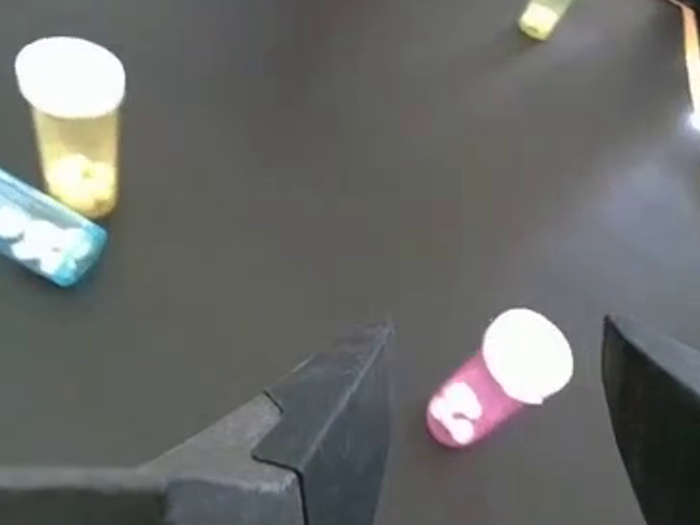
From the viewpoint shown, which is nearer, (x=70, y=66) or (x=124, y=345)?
(x=70, y=66)

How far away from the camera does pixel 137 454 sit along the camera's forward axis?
19.6cm

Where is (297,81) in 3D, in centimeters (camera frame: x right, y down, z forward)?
(-2.5, -8.7, 30.4)

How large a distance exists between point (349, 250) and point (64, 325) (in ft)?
0.341

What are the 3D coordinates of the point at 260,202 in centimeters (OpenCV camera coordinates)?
(-3.5, -2.4, 25.8)

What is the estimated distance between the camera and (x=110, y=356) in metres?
0.210

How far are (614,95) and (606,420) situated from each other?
0.229 metres

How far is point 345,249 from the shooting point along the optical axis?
25.8 cm

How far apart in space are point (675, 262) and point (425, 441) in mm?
182

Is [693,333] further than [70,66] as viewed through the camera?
Yes

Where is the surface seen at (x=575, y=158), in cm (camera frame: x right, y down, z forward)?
(12.6, -5.8, 33.3)

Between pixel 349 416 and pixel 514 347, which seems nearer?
pixel 349 416

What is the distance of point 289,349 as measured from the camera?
22.7 cm

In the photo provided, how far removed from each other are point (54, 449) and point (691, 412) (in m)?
0.178

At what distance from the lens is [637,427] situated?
0.281ft

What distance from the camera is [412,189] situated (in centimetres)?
28.6

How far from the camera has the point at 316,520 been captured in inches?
2.66

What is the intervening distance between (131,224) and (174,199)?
1.9 cm

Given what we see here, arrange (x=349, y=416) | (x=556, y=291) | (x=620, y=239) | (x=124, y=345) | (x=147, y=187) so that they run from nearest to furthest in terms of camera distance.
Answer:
(x=349, y=416) → (x=124, y=345) → (x=147, y=187) → (x=556, y=291) → (x=620, y=239)

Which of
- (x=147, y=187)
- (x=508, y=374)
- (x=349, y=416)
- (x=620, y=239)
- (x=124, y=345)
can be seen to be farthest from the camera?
(x=620, y=239)

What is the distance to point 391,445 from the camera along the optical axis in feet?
0.715

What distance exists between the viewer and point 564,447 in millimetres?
235

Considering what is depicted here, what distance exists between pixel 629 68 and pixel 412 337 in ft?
0.936
